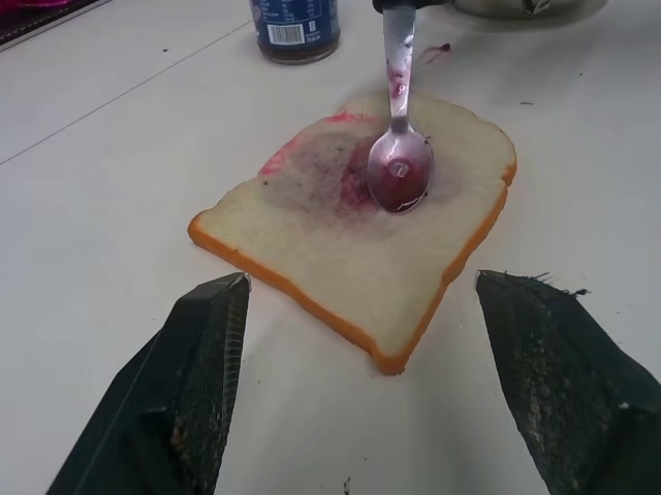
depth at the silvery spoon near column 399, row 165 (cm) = 16
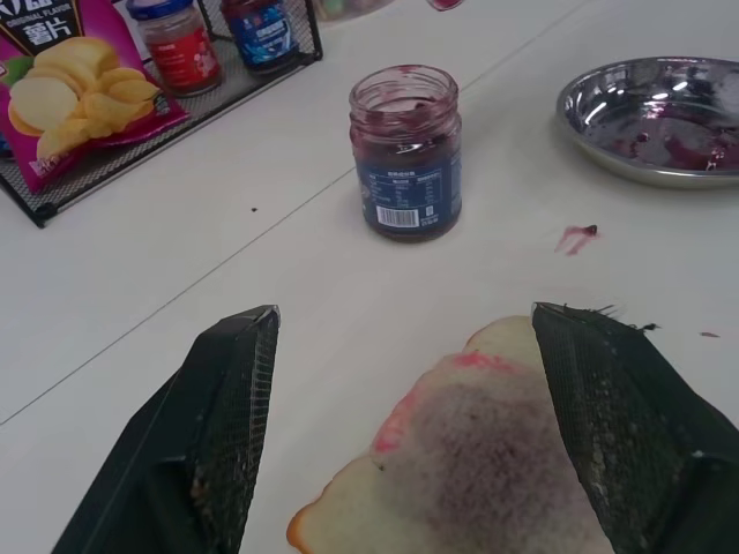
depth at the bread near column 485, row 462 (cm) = 16
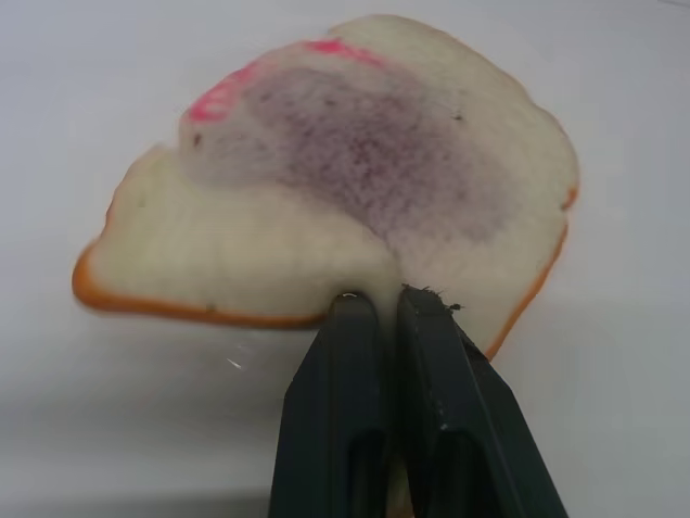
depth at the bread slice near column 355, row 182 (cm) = 11
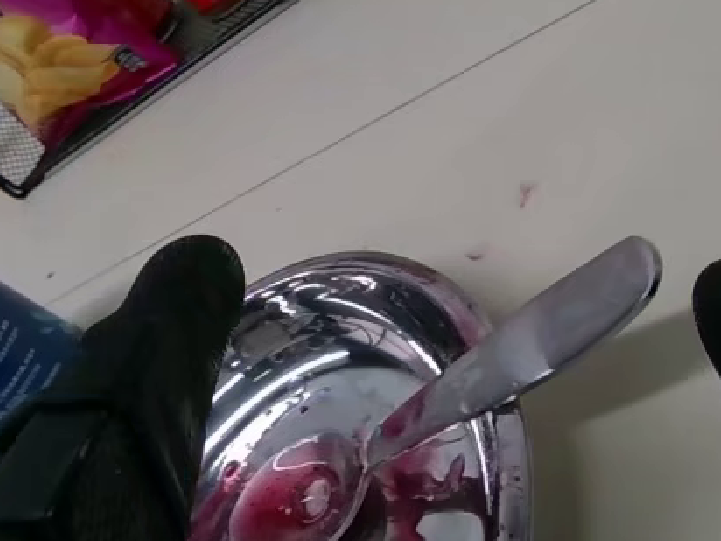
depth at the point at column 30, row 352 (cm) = 26
